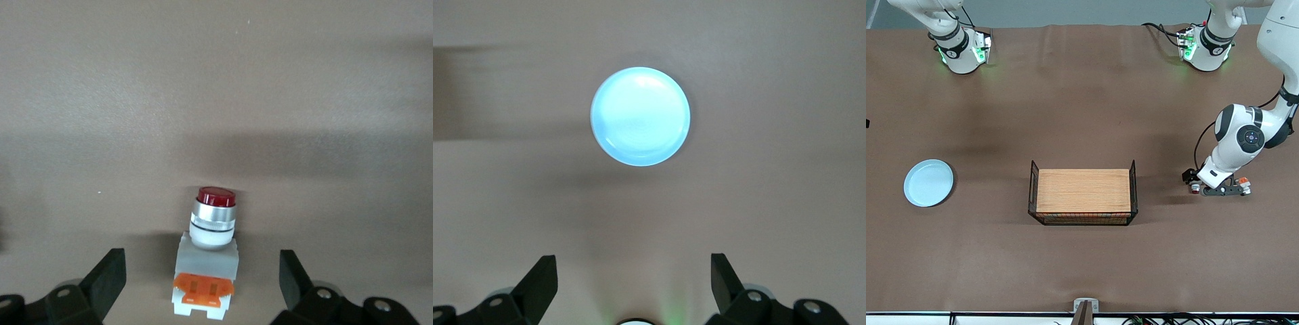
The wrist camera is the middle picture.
Q: How far to go forward till I'm level with the plate at x=641, y=115 in inches? Roughly is fine.
A: approximately 14 inches
